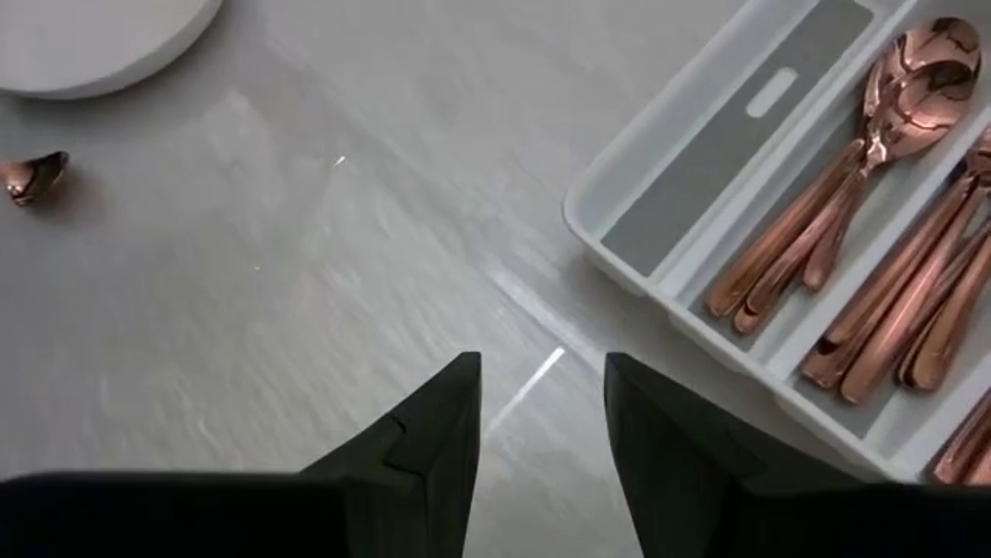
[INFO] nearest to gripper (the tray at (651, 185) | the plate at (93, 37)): the tray
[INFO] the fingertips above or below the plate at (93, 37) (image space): below
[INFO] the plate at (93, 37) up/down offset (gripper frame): up by 9.5 cm
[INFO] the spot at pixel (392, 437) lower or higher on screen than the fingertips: lower
